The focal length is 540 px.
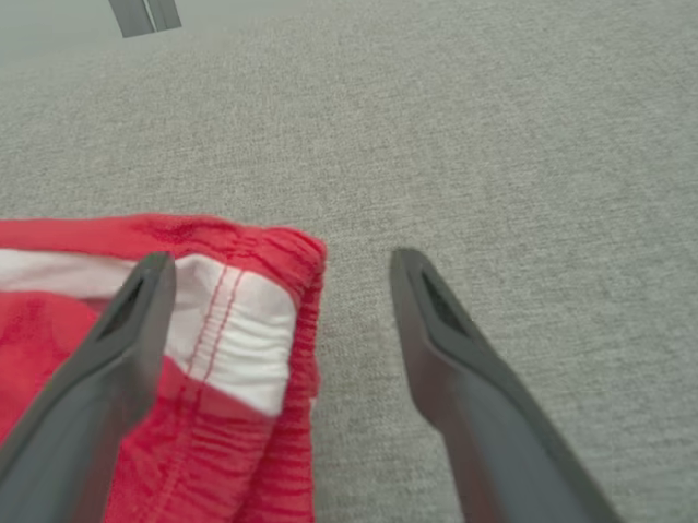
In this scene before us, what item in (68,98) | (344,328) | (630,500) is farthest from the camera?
(68,98)

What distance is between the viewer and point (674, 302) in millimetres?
159

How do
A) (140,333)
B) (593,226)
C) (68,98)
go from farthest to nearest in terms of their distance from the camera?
(68,98) → (593,226) → (140,333)

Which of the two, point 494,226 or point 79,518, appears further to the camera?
point 494,226

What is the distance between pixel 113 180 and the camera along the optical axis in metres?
0.207

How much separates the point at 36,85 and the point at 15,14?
39.3 centimetres

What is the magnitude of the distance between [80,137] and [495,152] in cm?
17.9

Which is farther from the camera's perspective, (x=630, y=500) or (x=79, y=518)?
(x=630, y=500)

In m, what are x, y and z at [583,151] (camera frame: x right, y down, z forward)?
(0.081, -0.039, 0.200)

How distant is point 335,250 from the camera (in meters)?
0.176

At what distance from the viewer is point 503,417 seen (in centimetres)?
7.6

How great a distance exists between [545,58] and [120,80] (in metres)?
0.210

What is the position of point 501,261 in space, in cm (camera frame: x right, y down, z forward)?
(4.5, 0.0, 17.0)

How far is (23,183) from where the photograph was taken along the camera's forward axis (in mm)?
211

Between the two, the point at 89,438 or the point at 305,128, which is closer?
the point at 89,438

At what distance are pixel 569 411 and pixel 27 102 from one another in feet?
0.940

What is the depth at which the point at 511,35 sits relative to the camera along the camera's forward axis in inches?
10.30

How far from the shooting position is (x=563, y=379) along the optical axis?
0.146 metres

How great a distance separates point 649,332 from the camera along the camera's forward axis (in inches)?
6.04

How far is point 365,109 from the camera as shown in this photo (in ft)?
0.743

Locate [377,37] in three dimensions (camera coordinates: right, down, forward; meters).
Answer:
(0.015, -0.115, 0.275)

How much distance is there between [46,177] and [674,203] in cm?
23.1

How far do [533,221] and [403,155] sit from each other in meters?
0.052
